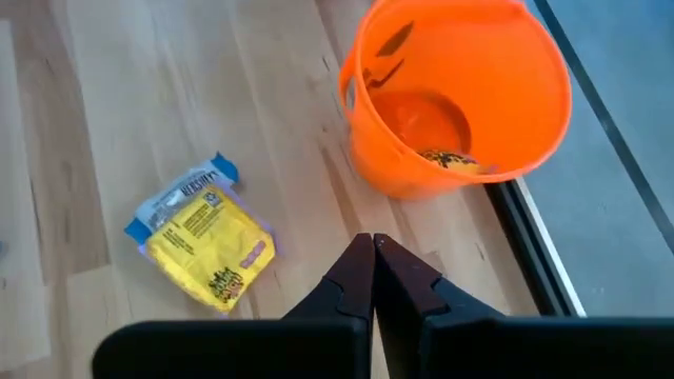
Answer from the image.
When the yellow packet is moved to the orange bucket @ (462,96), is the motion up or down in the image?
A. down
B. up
B
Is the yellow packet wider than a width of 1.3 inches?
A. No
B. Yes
B
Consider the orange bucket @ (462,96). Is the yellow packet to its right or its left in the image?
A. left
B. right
A
